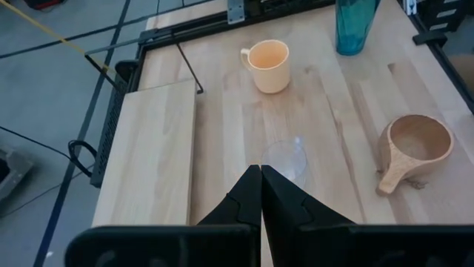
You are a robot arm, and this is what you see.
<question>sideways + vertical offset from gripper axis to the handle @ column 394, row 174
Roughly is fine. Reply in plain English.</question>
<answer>Aligning the claw with the handle @ column 394, row 174 in the tool frame takes 22cm right and 12cm down.</answer>
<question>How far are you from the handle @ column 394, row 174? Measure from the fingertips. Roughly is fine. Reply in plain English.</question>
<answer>Right now, the handle @ column 394, row 174 is 32cm from the gripper tips.</answer>
